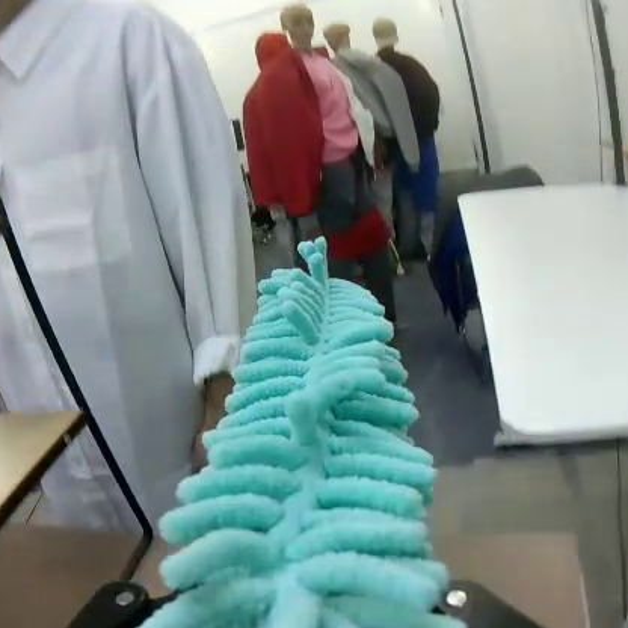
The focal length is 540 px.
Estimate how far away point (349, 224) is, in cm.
227.9
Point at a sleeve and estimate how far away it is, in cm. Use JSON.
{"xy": [183, 127], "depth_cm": 57.3}
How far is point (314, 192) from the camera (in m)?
2.170
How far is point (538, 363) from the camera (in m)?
0.624
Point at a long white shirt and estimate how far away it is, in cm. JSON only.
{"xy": [123, 189], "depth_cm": 57.6}
